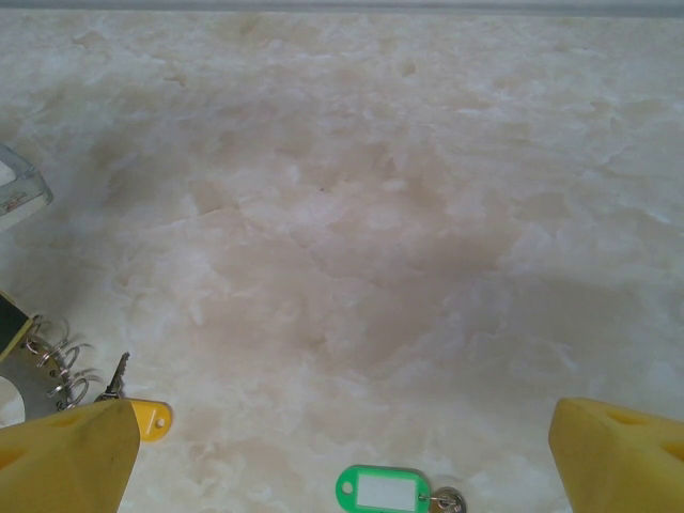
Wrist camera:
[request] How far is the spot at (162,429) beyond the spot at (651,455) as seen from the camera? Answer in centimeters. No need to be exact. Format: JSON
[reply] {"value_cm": 18}
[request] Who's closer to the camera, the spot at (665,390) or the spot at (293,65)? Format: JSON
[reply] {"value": "spot at (665,390)"}
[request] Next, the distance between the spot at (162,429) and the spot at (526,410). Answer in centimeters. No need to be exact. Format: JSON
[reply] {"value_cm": 21}
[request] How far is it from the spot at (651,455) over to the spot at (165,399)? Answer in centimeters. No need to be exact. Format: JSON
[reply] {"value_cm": 26}
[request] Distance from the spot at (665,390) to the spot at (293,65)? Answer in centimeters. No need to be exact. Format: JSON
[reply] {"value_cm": 38}
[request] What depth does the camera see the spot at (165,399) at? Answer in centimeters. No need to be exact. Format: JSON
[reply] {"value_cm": 26}
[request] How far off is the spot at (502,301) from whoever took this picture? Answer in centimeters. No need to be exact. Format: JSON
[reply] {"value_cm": 26}
